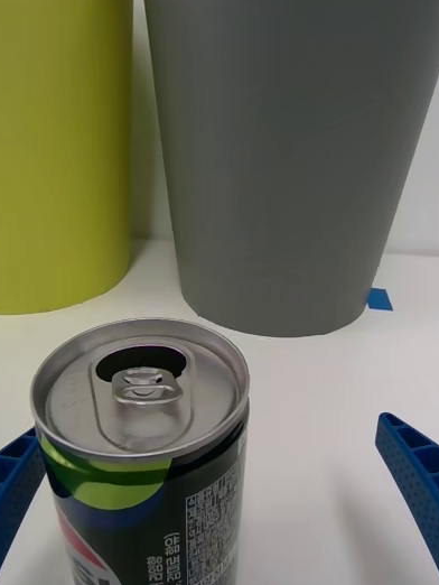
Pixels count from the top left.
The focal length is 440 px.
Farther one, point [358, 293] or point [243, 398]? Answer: Point [358, 293].
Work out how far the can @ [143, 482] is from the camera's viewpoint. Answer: 0.087 m.
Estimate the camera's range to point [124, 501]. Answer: 0.089 m.
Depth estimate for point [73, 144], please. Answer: 0.288 m.
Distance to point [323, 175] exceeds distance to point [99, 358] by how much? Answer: 0.137 m.
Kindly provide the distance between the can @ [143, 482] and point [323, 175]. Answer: 0.209 m.
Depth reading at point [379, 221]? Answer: 0.291 m.
